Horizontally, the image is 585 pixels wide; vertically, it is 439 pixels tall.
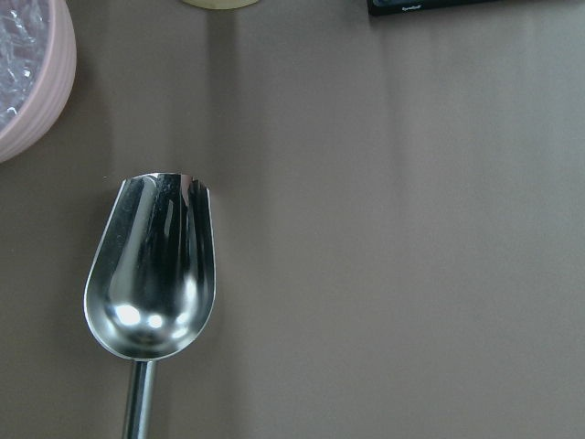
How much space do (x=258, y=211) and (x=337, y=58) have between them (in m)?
0.150

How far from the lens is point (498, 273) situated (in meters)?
0.365

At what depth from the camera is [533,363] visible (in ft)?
1.195

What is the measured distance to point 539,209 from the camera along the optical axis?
367mm

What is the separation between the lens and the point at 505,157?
368mm

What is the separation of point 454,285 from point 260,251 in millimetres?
170

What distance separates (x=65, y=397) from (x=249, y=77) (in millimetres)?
315

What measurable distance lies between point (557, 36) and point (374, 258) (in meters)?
0.254

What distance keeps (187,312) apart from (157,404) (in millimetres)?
94

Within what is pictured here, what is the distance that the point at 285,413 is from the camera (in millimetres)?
360

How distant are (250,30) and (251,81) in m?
0.045

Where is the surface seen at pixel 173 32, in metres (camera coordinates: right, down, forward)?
(-0.104, -0.161, 0.366)

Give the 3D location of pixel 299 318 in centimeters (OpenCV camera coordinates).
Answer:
(0.5, 8.6, 36.2)

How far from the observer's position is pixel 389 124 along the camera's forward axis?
36.7cm

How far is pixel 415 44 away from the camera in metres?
0.369

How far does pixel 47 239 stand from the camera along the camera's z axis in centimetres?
35.9

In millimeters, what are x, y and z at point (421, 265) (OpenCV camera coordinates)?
(110, 41, 364)

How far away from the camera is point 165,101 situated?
1.195 feet
